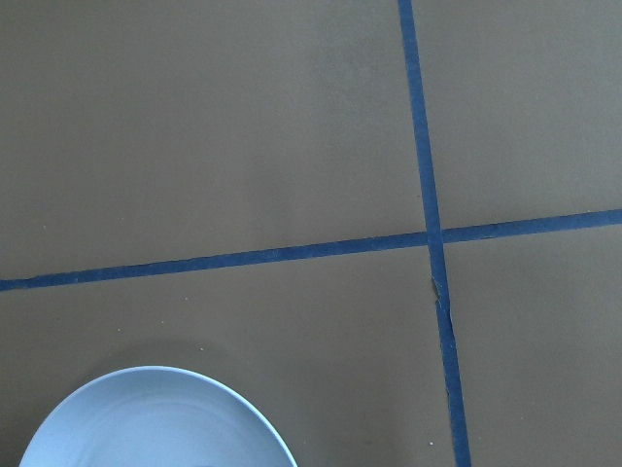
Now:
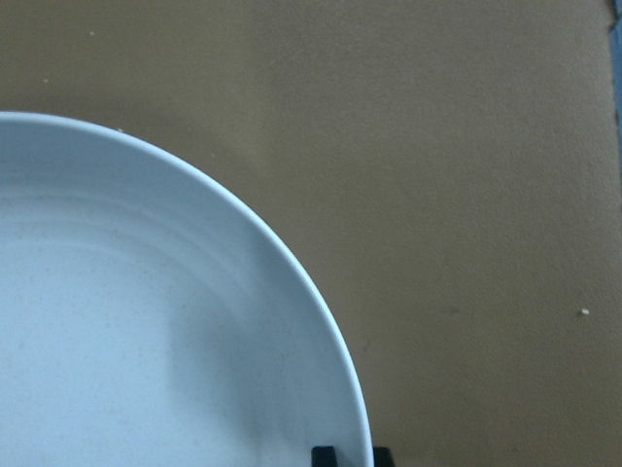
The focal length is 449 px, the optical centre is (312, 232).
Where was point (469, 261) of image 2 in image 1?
[375, 418]
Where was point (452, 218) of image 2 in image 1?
[366, 396]
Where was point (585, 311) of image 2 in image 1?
[431, 443]
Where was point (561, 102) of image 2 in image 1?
[415, 338]
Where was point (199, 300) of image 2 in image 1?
[243, 439]
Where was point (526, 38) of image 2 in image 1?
[398, 306]
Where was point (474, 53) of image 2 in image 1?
[374, 313]
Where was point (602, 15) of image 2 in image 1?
[433, 295]
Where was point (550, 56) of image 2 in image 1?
[409, 316]
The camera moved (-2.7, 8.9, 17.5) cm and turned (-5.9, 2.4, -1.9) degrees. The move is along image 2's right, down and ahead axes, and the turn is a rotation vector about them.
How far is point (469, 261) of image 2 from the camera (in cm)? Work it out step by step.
Match in image 1: (375, 418)
Lens distortion: small
Without the rotation = (375, 418) rotated by (5.9, -2.4, 1.9) degrees = (349, 367)
Disparity in x = 349 - 469 = -120 px
Pixels from centre = 349 - 312 = 37 px
Depth = (focal length * move right - pixels from centre * move ahead) / disparity = (449 * (-2.7) - 37 * 17.5) / (-120) = (-1212.3 - 647.5) / (-120) = -1859.8 / (-120) = 15.5 cm
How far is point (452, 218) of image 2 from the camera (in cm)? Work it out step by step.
Match in image 1: (366, 396)
Lens distortion: small
Without the rotation = (366, 396) rotated by (5.9, -2.4, 1.9) degrees = (341, 346)
Disparity in y = 346 - 218 = 128 px
Pixels from centre = 346 - 232 = 114 px
Depth = (focal length * move down - pixels from centre * move ahead) / disparity = (449 * 8.9 - 114 * 17.5) / 128 = (3996.1 - 1995) / 128 = 2001.1 / 128 = 15.6 cm
